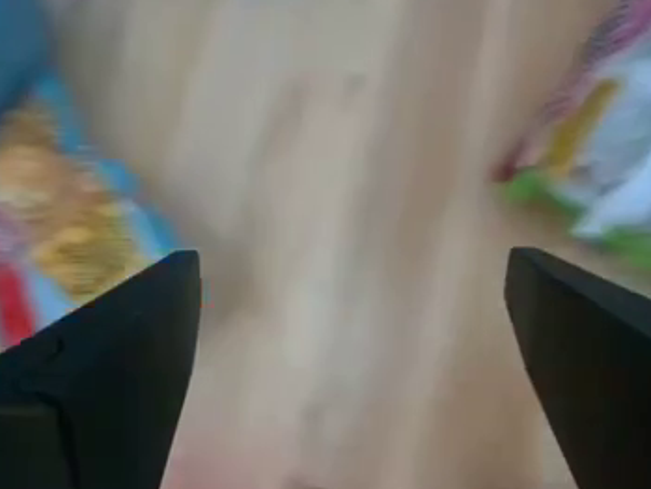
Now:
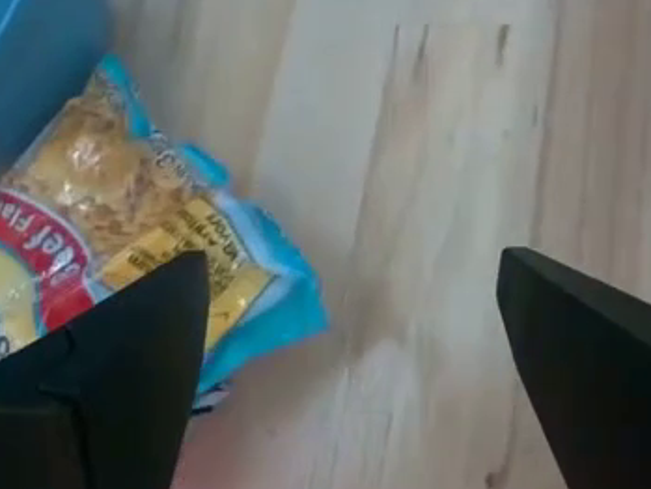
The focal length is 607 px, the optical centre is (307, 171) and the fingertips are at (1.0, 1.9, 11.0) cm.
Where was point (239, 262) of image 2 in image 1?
[137, 253]
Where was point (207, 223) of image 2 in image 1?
[116, 222]
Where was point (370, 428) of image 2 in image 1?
[225, 375]
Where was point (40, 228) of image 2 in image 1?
out of view
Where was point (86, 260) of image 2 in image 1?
[19, 245]
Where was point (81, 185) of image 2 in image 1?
[18, 186]
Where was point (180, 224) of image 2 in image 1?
[94, 222]
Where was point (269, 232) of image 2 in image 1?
[162, 229]
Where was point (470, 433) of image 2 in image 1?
[292, 380]
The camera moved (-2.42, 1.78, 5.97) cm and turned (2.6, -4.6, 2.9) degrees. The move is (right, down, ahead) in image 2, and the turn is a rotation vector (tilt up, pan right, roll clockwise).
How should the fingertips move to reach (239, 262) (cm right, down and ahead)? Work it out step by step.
Match in image 1: (137, 253)
Lens distortion: small
Corrected for the turn = (137, 253) rotated by (-2.6, 4.6, -2.9) degrees = (192, 287)
Disparity in x = 192 - 239 = -47 px
Pixels from centre = 192 - 307 = -115 px
Depth = (focal length * move right - pixels from centre * move ahead) / disparity = (607 * (-2.42) - (-115) * 5.97) / (-47) = (-1468.94 - (-686.55)) / (-47) = -782.39 / (-47) = 16.6 cm
Right of the camera = (x - centre x) * depth / focal length = (239 - 307) * 16.6 / 607 = -1.9 cm
Down from the camera = (y - centre y) * depth / focal length = (262 - 171) * 16.6 / 607 = 2.5 cm
Offset = (right, down, depth) - fingertips = (-1.9, 2.5, 16.6) - (1.0, 1.9, 11.0) = (-2.9, 0.6, 5.6) cm
If I closed now, would that point be between the fingertips? no
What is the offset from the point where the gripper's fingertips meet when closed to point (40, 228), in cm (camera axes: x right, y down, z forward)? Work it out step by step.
Match in image 1: out of view, so can't triangulate
Depth ~ 18.3 cm
Right of the camera = (x - centre x) * depth / focal length = (40 - 307) * 18.3 / 607 = -8.0 cm
Down from the camera = (y - centre y) * depth / focal length = (228 - 171) * 18.3 / 607 = 1.7 cm
Offset = (right, down, depth) - fingertips = (-8.0, 1.7, 18.3) - (1.0, 1.9, 11.0) = (-9.0, -0.2, 7.3) cm
If I closed now, would that point be between the fingertips? no
